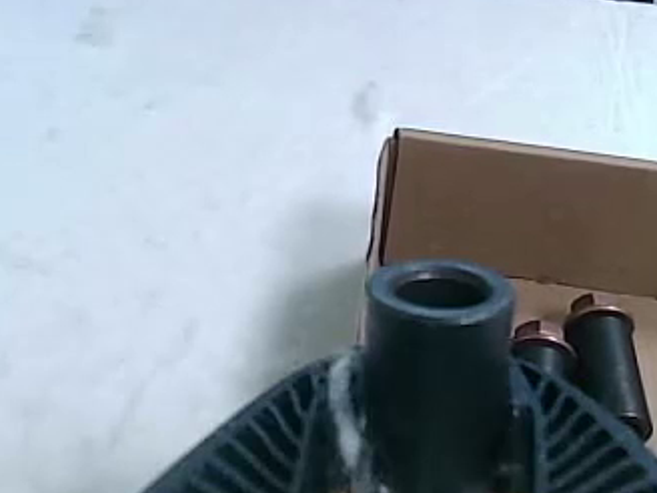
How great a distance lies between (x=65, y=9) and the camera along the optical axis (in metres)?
0.393

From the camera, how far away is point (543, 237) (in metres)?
0.275

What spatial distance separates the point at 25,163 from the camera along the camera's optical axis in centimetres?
31.9

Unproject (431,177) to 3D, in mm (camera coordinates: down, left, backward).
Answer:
(-20, -30, -265)

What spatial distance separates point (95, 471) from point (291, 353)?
0.196ft

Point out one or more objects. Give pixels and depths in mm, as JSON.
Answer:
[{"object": "box", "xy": [645, 221], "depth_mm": 266}, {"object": "sleeve", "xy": [439, 441], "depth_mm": 117}]

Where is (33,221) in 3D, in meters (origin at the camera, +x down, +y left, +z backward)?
(-0.008, 0.090, -0.298)

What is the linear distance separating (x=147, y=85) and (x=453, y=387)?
0.268 metres

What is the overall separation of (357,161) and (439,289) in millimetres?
206

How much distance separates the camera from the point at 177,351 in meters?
0.262

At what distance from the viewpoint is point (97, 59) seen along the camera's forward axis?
1.205 ft

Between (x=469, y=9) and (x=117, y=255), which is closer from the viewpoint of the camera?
(x=117, y=255)

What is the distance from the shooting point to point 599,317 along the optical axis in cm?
25.2

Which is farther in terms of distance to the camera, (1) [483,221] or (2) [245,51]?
(2) [245,51]

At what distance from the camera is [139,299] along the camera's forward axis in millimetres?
276

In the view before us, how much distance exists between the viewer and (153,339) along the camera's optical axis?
0.265 meters

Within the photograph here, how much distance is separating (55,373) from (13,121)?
11.7 cm
